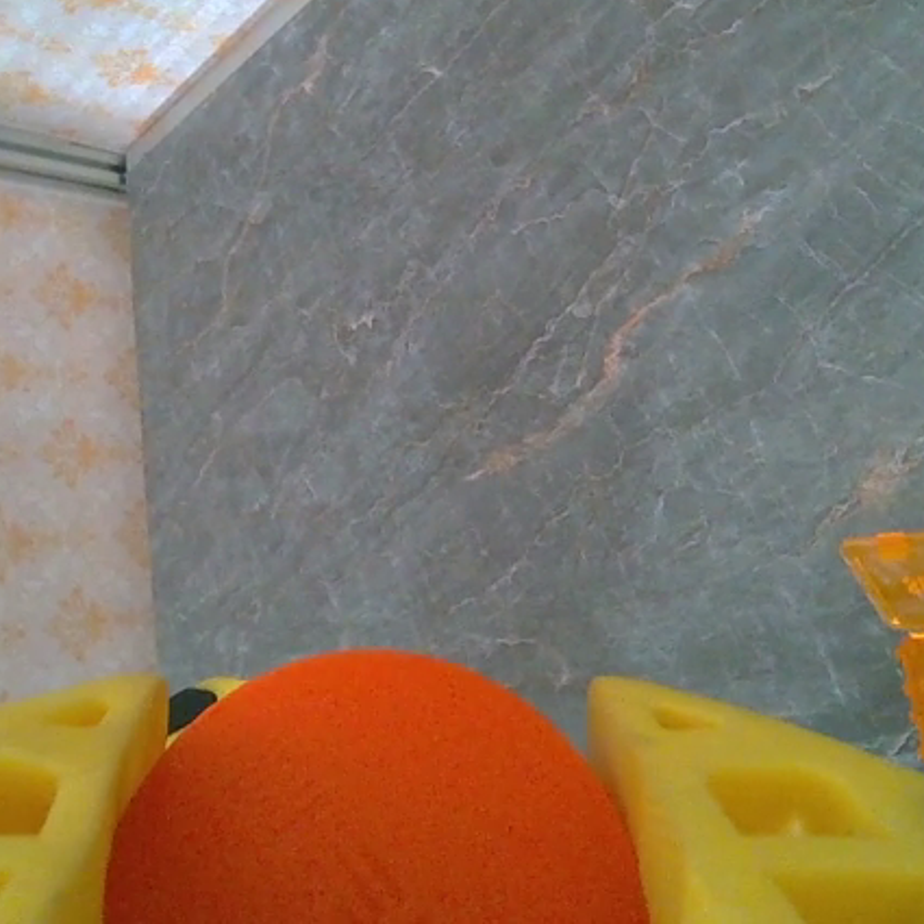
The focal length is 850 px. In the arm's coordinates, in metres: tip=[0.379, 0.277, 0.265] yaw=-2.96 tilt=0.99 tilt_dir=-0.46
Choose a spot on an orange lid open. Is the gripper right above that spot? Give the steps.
Orange lid open: pixel (916, 581)
Going straight down, the gripper lands at: (390, 714)
Error right in the image ≈ -0.019 m (measured parallel to the ground, though from here the point appears right of the landing spot)
Error up in the image ≈ -0.007 m (measured parallel to the ground, though from here the point appears above the landing spot)
Image right, in the arm's axes = (cos(yaw), sin(yaw)) = (cos(-2.96), sin(-2.96)) = (-0.984, -0.181)
Image up, in the arm's axes = (-sin(yaw), cos(yaw)) = (0.181, -0.984)
Move = error right × image right + error up × image up = -0.019 × (-0.984, -0.181) + (-0.007) × (0.181, -0.984) = (0.017, 0.010) m
Goal = tip + move = (0.379, 0.277) + (0.017, 0.010) = (0.396, 0.287) m
Distance to move = √(0.017² + 0.010²) = 0.01972 m
Lined up (within 0.02 m)? 0.01972 < 0.02, so yes
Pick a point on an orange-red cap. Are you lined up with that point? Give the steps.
Orange-red cap: pixel (375, 796)
Going straight down, the gripper lands at: (390, 714)
Error right in the image ≈ 0.009 m
Error up in the image ≈ -0.004 m
Image right, in the arm's axes = (cos(yaw), sin(yaw)) = (cos(-2.96), sin(-2.96)) = (-0.984, -0.181)
Image up, in the arm's axes = (-sin(yaw), cos(yaw)) = (0.181, -0.984)
Move = error right × image right + error up × image up = 0.009 × (-0.984, -0.181) + (-0.004) × (0.181, -0.984) = (-0.010, 0.002) m
Goal = tip + move = (0.379, 0.277) + (-0.010, 0.002) = (0.369, 0.279) m
Distance to move = √((-0.010)² + 0.002²) = 0.010 m
Lined up (within 0.02 m)? 0.010 < 0.02, so yes
